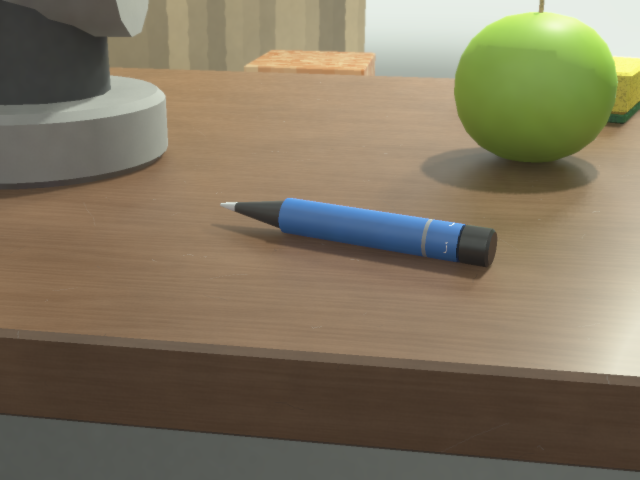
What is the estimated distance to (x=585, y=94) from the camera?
407 millimetres

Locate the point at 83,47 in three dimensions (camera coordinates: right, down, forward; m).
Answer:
(-0.117, -0.095, 0.412)

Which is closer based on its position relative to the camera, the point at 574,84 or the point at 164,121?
the point at 574,84

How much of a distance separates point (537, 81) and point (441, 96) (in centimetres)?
24.5

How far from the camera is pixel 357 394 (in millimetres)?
237

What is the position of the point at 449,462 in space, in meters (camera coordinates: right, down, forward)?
(0.236, 0.405, 1.514)

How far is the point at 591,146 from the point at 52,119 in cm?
30.1

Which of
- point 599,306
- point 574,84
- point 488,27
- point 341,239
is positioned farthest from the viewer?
point 488,27

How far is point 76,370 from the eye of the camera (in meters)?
0.247

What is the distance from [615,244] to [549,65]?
11.6cm

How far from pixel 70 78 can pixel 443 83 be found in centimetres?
38.0

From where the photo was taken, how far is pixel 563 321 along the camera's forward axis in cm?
25.8

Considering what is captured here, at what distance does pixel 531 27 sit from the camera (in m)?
0.413

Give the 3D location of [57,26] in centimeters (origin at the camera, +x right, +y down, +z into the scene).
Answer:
(-12.6, -10.2, 39.8)

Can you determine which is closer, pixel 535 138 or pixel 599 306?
pixel 599 306

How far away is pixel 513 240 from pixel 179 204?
0.477 feet

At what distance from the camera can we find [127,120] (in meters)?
0.406

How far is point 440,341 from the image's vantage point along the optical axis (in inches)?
9.59

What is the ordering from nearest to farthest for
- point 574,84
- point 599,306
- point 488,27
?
point 599,306 < point 574,84 < point 488,27

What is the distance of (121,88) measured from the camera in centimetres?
45.0

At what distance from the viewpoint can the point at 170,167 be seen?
43.0 centimetres

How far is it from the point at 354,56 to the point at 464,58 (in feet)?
7.196

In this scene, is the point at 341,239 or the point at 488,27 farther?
the point at 488,27
